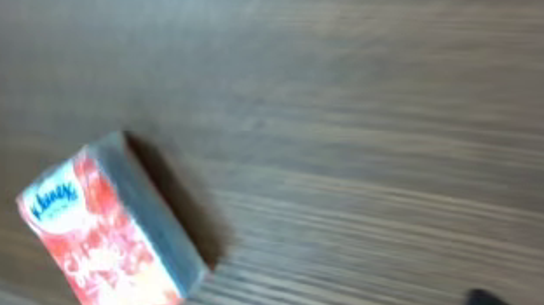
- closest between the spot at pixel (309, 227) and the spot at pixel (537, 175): The spot at pixel (537, 175).
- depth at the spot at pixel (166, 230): 9.0 inches.
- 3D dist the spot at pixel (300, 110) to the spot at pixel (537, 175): 3.1 inches.
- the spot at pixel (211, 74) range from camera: 8.5 inches.
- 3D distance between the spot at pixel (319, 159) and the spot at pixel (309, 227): 1.1 inches.
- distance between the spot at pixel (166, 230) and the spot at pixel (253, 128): 2.2 inches.
